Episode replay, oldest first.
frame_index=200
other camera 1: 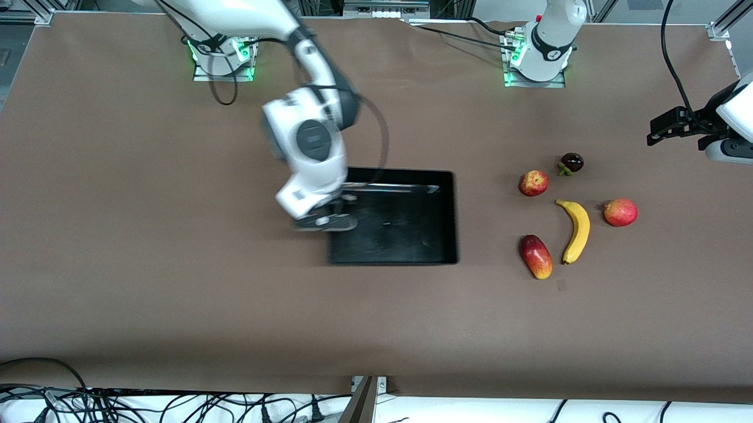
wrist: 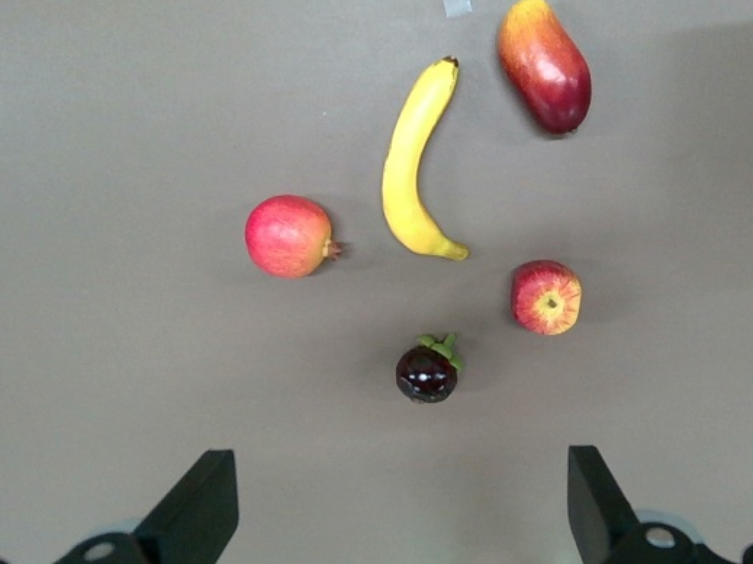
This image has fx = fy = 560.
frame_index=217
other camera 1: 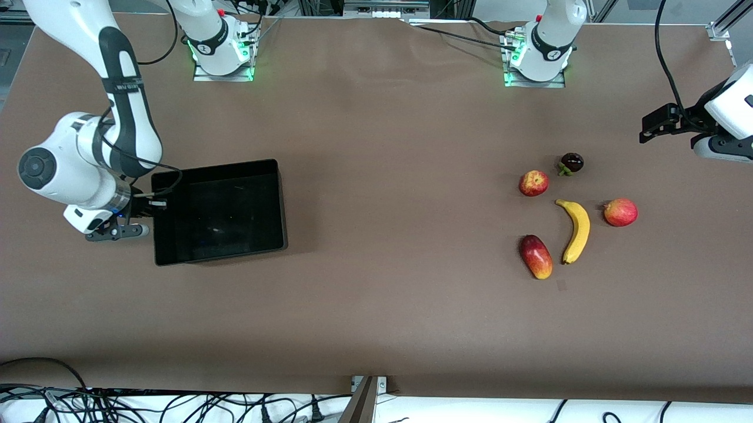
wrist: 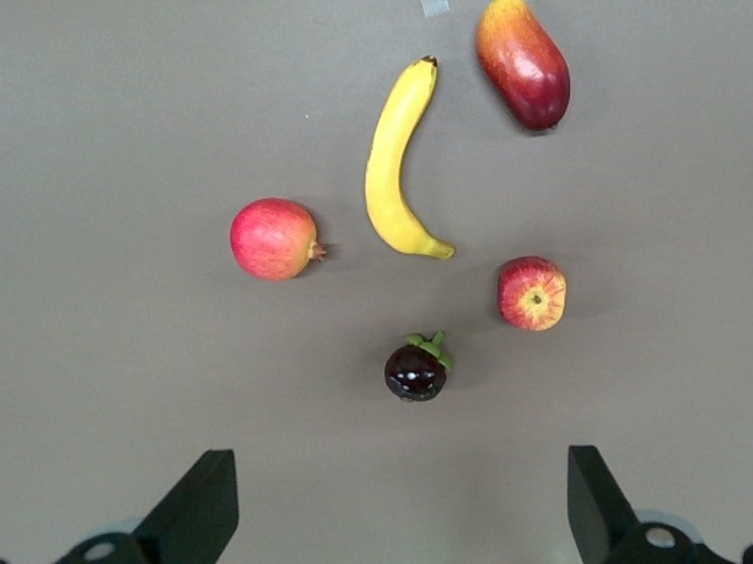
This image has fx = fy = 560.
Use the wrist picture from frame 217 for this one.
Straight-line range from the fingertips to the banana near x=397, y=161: 37.9 cm.
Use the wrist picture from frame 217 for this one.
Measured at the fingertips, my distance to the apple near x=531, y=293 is 35.9 cm.
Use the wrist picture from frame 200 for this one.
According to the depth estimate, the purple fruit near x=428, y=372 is 54.0 cm from the camera.
